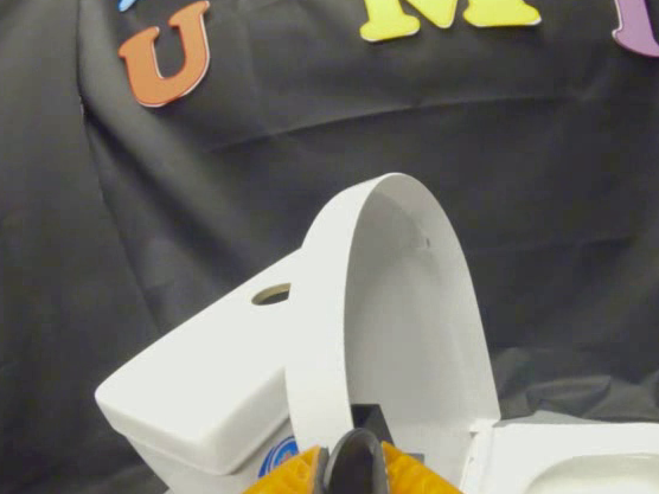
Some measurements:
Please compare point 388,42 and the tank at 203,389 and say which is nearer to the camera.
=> The tank at 203,389 is closest.
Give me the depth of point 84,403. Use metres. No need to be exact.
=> Its depth is about 0.85 metres.
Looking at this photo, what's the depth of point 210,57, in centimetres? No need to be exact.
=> The depth is 82 centimetres.
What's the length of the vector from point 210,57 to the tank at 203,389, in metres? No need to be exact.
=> Around 0.93 metres.
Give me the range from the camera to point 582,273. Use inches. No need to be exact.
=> It's about 31 inches away.
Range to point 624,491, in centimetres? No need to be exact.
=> I'd estimate 26 centimetres.
